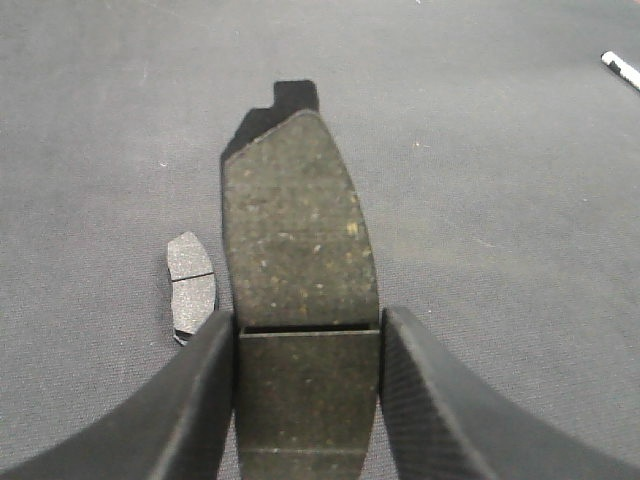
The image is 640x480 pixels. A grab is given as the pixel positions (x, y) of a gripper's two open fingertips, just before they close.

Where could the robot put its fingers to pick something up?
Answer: [[157, 289], [227, 278]]

